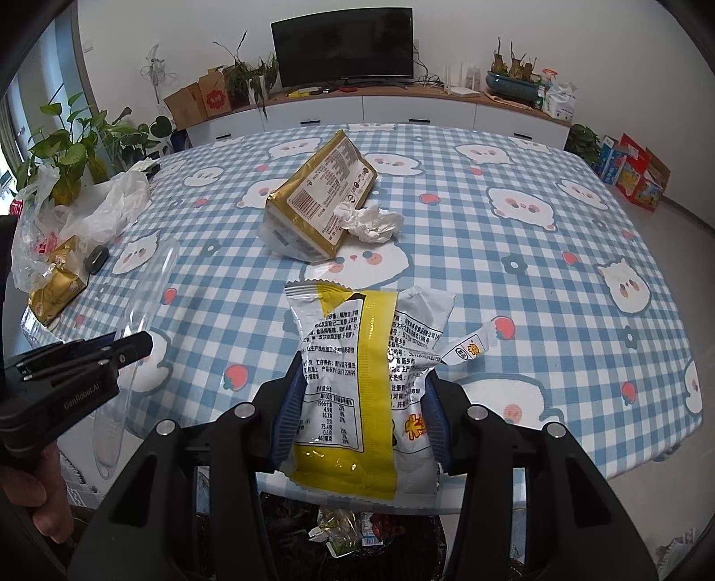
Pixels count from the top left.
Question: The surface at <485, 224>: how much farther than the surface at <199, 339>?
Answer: by 2.7 inches

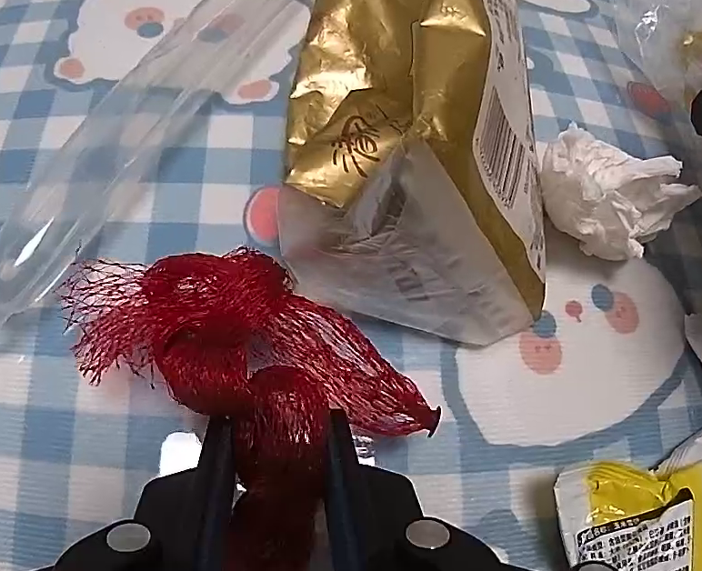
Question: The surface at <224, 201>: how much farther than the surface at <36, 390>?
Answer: by 1.4 inches

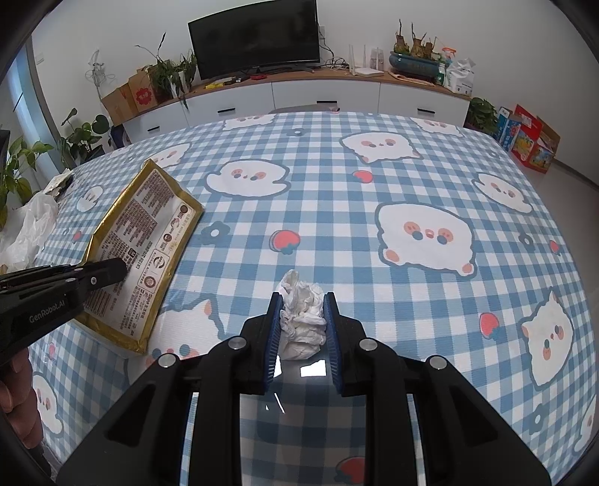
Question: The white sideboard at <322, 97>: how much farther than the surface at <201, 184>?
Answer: by 31.4 inches

